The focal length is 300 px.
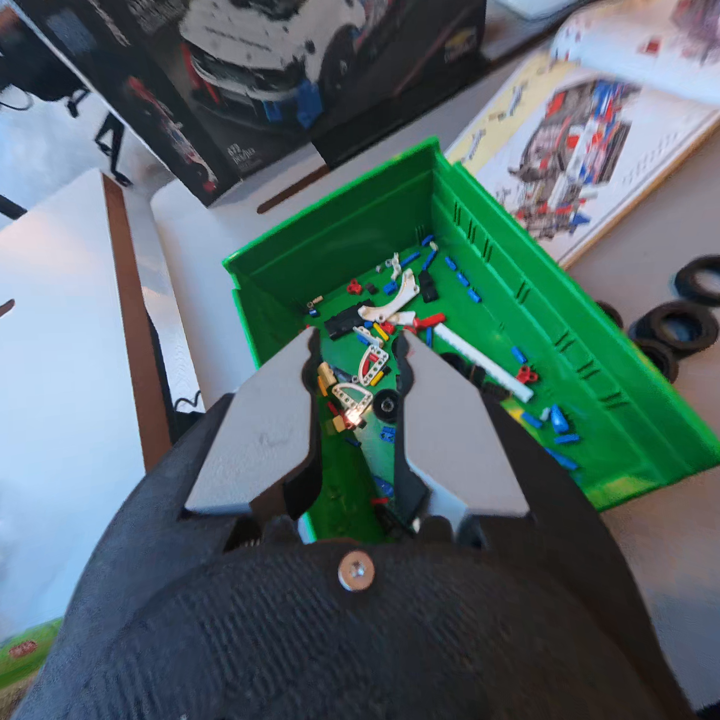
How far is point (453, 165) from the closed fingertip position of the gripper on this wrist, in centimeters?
17.6

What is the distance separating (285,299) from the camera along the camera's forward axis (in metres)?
0.33

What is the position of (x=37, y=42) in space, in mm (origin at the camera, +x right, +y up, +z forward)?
(-1149, 1132, 1077)

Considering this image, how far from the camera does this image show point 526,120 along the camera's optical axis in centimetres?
32.7

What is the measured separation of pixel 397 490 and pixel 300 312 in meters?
0.29

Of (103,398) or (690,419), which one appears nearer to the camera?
(690,419)

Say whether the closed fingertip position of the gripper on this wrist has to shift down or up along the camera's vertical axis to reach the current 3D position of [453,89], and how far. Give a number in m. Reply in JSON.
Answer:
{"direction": "up", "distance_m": 0.348}

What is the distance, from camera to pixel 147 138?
36.1cm

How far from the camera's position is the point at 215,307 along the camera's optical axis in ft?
1.28

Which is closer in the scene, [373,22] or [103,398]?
[103,398]

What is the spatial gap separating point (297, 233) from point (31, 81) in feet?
5.84

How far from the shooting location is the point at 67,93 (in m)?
1.29

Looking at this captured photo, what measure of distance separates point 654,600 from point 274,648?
29.6 centimetres

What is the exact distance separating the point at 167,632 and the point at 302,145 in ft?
1.75

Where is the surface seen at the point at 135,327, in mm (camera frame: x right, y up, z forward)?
(-244, 35, 328)

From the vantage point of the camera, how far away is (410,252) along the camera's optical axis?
0.34 meters

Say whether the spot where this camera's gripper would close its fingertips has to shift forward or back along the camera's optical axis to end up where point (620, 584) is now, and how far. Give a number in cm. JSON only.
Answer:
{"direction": "back", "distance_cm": 10.0}

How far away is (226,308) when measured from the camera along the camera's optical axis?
1.261ft

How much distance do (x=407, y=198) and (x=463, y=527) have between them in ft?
0.95

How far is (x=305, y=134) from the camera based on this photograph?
43.0 centimetres

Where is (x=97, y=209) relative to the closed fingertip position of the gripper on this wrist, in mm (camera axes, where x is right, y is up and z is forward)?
(-347, 184, 248)

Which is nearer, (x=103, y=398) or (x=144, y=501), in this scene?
(x=144, y=501)

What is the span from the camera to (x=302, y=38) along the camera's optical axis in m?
0.34

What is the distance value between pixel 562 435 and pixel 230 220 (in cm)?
47.5

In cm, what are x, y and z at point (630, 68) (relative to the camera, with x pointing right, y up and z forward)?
(27.9, 30.1, 31.1)

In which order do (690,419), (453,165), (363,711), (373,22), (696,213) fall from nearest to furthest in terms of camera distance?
(363,711)
(690,419)
(453,165)
(696,213)
(373,22)

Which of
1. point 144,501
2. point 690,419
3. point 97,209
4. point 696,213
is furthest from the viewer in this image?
point 97,209
